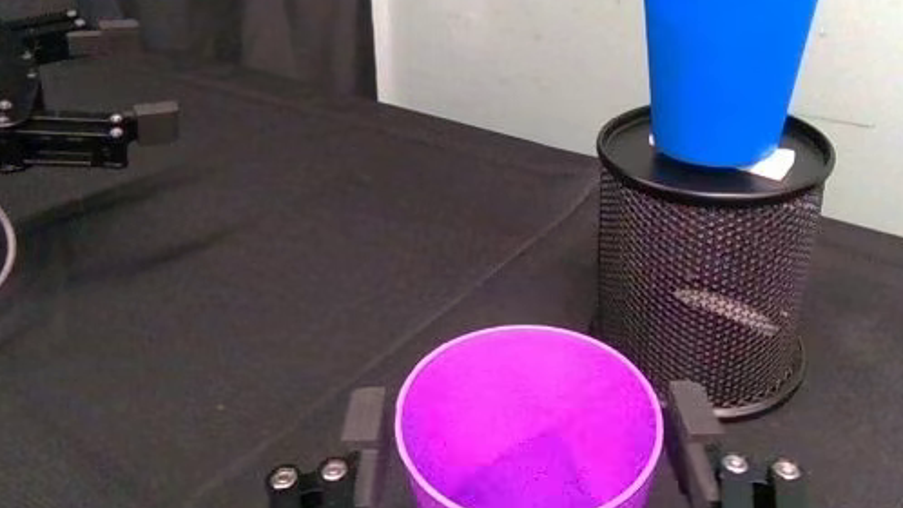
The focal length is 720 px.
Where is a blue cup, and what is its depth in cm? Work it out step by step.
Position in the image: (733, 33)
Opposite edges: (646, 36), (809, 36)
Apparent span = 809 - 646 = 163 px
True span ≈ 5.1 cm
Distance = focal length × true span / apparent span = 720 × 5.1 / 163 = 22.5 cm
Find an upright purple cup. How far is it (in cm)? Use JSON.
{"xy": [528, 458], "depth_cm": 17.4}
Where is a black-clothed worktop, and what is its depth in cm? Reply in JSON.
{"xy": [260, 287], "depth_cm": 36.5}
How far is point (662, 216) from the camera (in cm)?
24.1
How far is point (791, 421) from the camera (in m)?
0.268
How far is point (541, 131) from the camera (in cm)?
89.8
